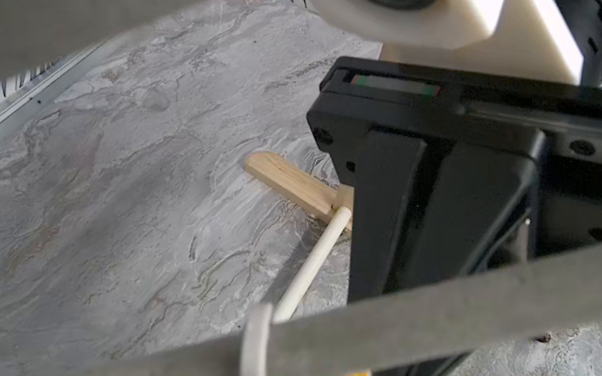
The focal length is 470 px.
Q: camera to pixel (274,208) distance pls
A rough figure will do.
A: 45 cm
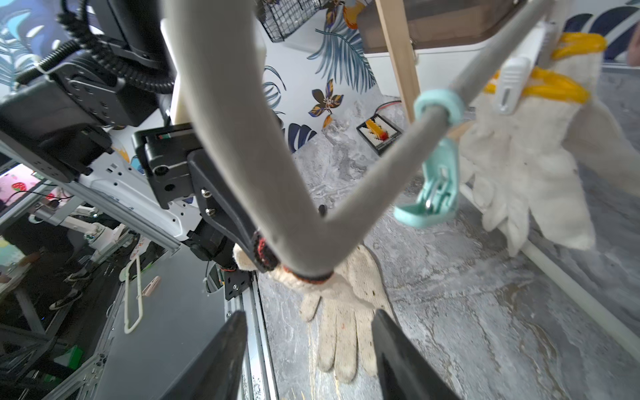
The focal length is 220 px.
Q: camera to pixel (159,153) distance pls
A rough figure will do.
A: 16 cm
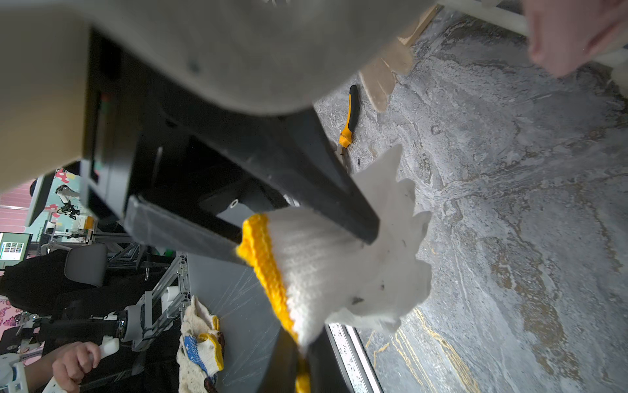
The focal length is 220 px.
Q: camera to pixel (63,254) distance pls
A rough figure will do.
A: 149 cm
